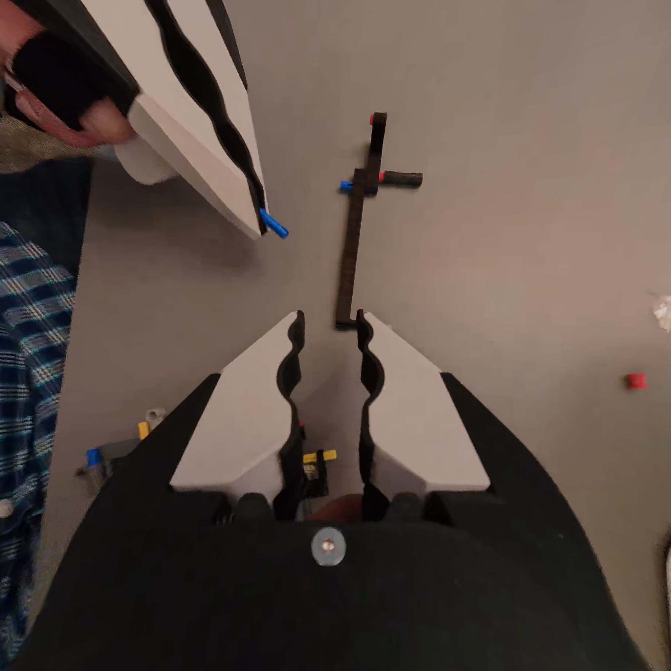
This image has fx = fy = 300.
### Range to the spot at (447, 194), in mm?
Close to 192 mm.

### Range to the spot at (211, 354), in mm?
183 mm or so.

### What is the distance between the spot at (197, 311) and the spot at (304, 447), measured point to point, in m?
~0.108 m

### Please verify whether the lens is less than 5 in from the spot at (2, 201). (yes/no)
no

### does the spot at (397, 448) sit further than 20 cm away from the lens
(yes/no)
no

